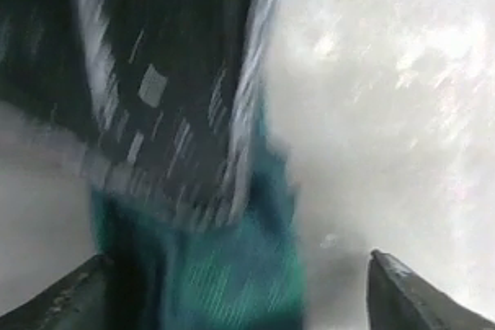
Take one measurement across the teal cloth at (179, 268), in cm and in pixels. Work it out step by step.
Real span ≈ 4.0 cm
Opposite edges: (115, 279), (297, 249)
Apparent span = √((297 - 115)² + (279 - 249)²) = 184 px
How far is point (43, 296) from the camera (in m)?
0.12
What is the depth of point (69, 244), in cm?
15.2
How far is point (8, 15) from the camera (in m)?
0.09
